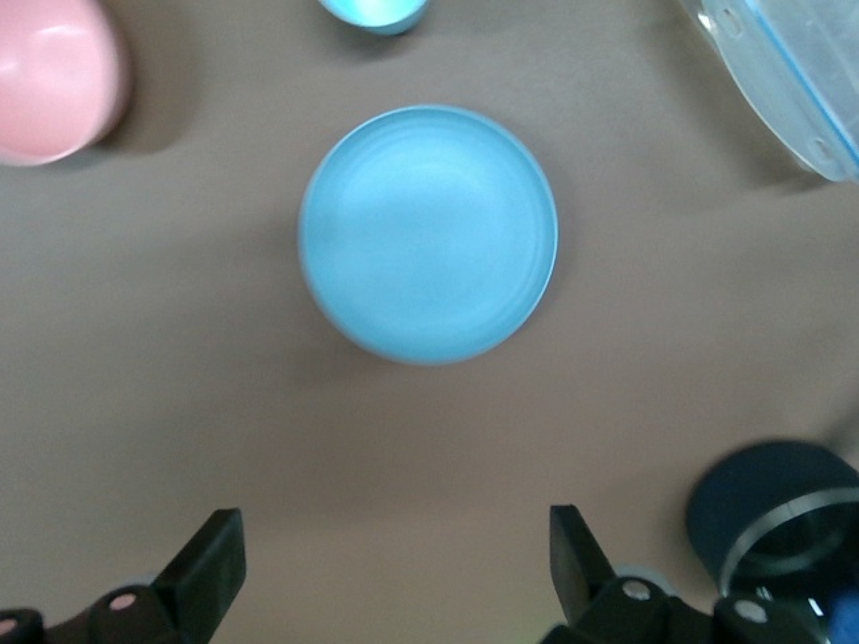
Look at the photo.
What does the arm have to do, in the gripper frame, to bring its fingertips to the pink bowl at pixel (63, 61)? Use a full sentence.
Measured from the fingertips in the tool frame, the pink bowl at pixel (63, 61) lies 25.9 centimeters to the left, 22.7 centimeters up and 24.7 centimeters forward.
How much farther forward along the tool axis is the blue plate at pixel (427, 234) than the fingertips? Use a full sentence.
The forward distance from the fingertips along the tool axis to the blue plate at pixel (427, 234) is 26.8 centimeters.
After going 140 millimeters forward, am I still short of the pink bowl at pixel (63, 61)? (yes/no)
Yes
